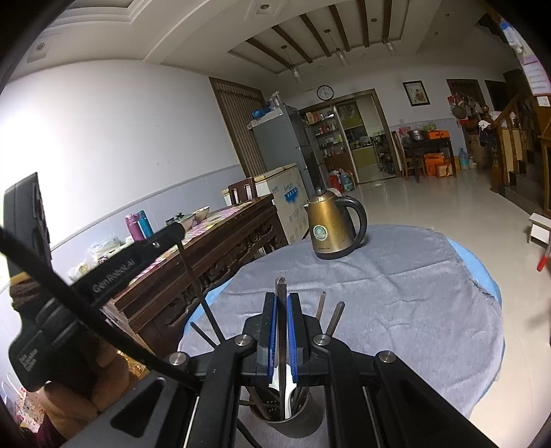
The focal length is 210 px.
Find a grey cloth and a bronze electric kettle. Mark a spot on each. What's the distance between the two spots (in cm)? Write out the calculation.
Grey cloth: at (414, 301), depth ≈ 39.2 cm
Bronze electric kettle: at (333, 237), depth ≈ 67.7 cm
Gap across the image ≈ 19.3 cm
Depth gap = 67.7 - 39.2 = 28.5 cm
Distance = √(gap across the image² + depth gap²) = √(19.3² + 28.5²) = 34.4 cm
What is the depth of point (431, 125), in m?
3.060
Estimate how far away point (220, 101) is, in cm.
246.2
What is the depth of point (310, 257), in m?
0.766
